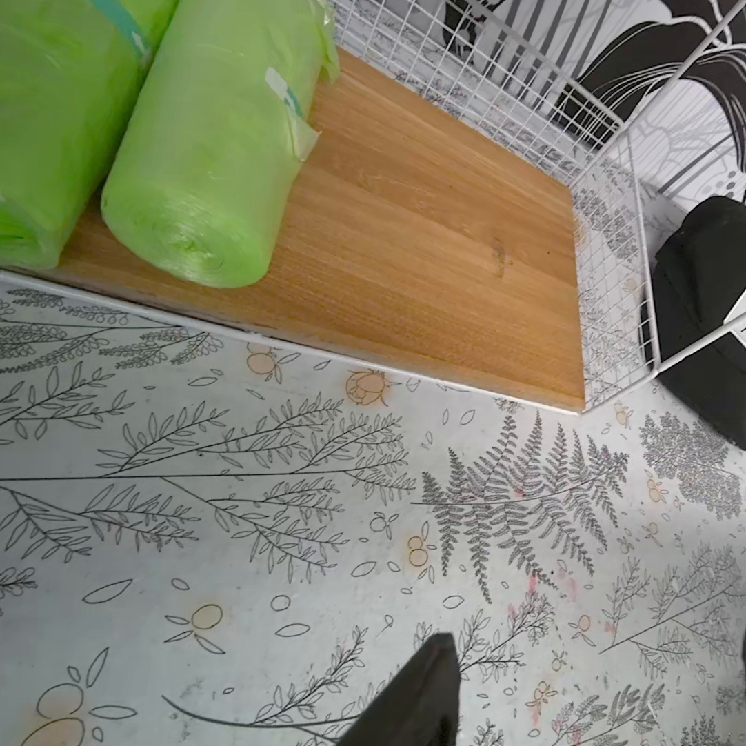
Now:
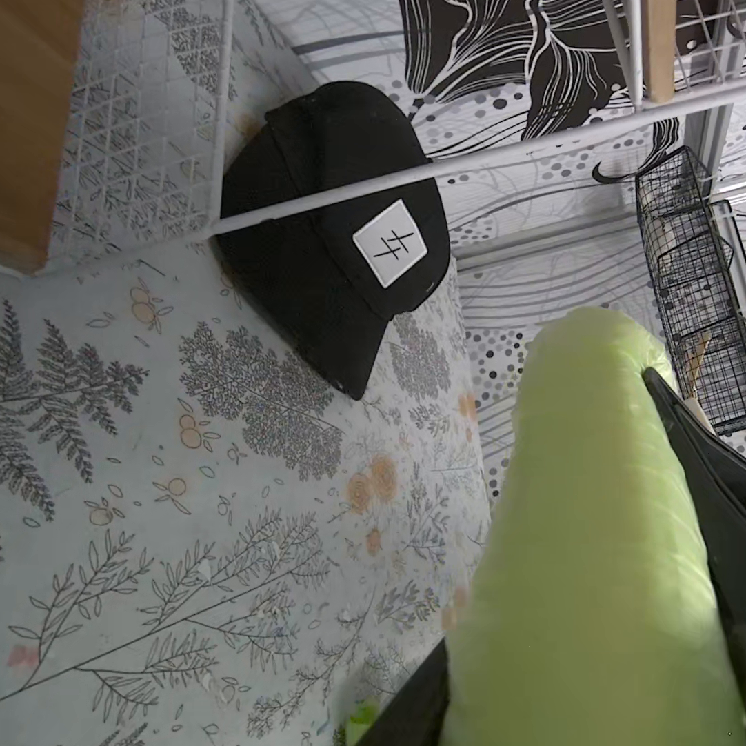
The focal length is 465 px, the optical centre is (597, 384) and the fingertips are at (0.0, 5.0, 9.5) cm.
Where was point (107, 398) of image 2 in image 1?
[616, 475]
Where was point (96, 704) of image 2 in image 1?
[641, 664]
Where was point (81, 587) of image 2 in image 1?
[624, 590]
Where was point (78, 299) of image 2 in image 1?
[596, 419]
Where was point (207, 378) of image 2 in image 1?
[655, 453]
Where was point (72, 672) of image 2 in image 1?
[628, 641]
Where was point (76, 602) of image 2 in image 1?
[623, 599]
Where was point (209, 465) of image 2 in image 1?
[666, 512]
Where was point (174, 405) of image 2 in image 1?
[643, 474]
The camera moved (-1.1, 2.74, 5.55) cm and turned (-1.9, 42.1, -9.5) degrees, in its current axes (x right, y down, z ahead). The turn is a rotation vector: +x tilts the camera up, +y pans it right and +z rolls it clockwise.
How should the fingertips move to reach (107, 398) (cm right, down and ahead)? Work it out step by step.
Same point in image 1: (616, 475)
Lens distortion: small
With the camera's turn undone = (616, 475) rotated by (1.9, -42.1, 9.5) degrees = (191, 451)
Parallax in x = 191 - 107 = 84 px
Pixels from centre = 191 - 597 = -406 px
Depth = (focal length * move right - pixels from centre * move ahead) / parallax = (465 * (-1.1) - (-406) * 5.55) / 84 = (-511.5 - (-2253.3)) / 84 = 1741.8 / 84 = 20.7 cm
Right of the camera = (x - centre x) * depth / focal length = (107 - 597) * 20.7 / 465 = -21.8 cm
Down from the camera = (y - centre y) * depth / focal length = (398 - 384) * 20.7 / 465 = 0.6 cm
From the fingertips = (right, down, depth) - fingertips = (-21.8, 0.6, 20.7) - (0.0, 5.0, 9.5) = (-21.8, -4.4, 11.2) cm
Between the fingers? no
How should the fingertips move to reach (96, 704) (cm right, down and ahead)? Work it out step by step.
Same point in image 1: (641, 664)
Lens distortion: small, but non-square pixels can throw off triangulation
Estimated depth ~ 17.5 cm
Right of the camera ~ -19.0 cm
Down from the camera ~ 11.3 cm
From the fingertips = (right, down, depth) - fingertips = (-19.0, 11.3, 17.5) - (0.0, 5.0, 9.5) = (-19.0, 6.3, 8.0) cm
Between the fingers? no
